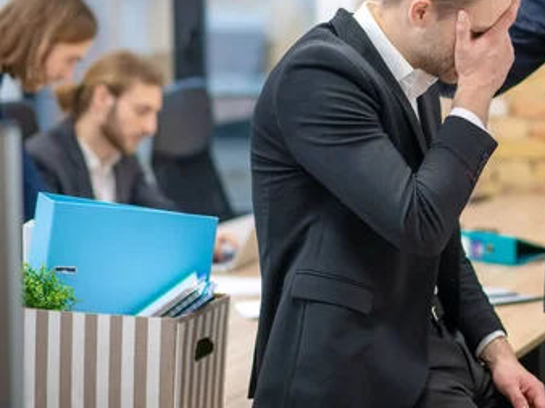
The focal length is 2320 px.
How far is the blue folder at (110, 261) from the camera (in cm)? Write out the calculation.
Edges: (27, 248), (210, 274)
True size ≈ 29.9 cm
Size in the image = √((210 − 27)² + (274 − 248)²) = 185 px
Distance = focal length × true size / size in the image = 2320 × 29.9 / 185 = 375.0 cm
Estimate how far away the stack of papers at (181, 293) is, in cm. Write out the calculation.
Edges: (136, 315), (215, 284)
True size ≈ 13.8 cm
Size in the image = √((215 − 136)² + (315 − 284)²) = 85 px
Distance = focal length × true size / size in the image = 2320 × 13.8 / 85 = 376.7 cm
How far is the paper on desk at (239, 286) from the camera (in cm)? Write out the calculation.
Edges: (212, 282), (260, 282)
True size ≈ 10.4 cm
Size in the image = 260 − 212 = 48 px
Distance = focal length × true size / size in the image = 2320 × 10.4 / 48 = 502.7 cm
